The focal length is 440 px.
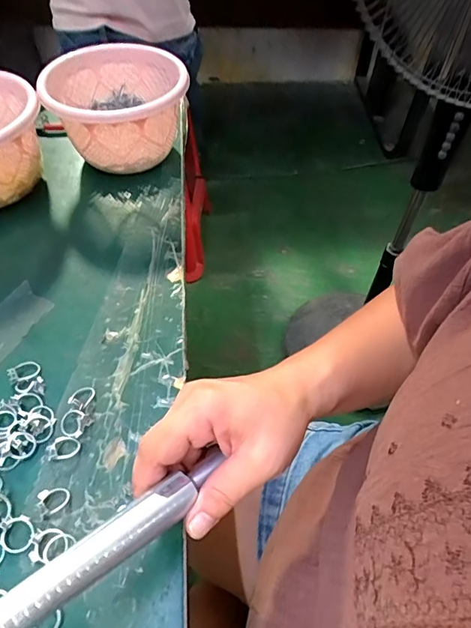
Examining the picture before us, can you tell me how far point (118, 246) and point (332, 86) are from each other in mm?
1997

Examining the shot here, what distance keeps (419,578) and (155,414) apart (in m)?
0.202

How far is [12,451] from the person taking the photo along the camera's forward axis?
0.984 feet

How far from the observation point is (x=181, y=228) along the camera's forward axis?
43.8cm

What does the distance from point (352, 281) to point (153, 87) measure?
3.517 ft

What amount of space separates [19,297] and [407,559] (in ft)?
1.157

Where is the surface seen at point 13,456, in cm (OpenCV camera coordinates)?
(-15.2, 9.7, 30.0)

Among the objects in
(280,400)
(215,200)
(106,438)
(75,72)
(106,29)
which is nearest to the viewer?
(280,400)

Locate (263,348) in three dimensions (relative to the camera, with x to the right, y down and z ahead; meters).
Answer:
(0.082, 0.102, 1.277)

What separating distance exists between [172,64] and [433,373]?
16.63 inches

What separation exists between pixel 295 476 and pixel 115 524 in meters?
0.256

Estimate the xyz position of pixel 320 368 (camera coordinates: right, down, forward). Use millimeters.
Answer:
(56, 36, 287)

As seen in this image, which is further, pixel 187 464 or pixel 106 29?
pixel 106 29

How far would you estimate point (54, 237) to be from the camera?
0.434 metres

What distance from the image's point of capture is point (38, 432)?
0.309 meters

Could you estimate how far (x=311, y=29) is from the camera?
1.550 metres

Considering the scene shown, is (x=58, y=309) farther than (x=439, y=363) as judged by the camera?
Yes

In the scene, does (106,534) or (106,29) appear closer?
(106,534)

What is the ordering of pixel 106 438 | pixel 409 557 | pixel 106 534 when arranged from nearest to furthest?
pixel 409 557 → pixel 106 534 → pixel 106 438

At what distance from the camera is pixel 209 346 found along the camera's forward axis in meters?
1.239

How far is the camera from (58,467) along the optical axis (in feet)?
0.990

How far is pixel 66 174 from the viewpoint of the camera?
487 millimetres

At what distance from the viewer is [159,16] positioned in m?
0.894
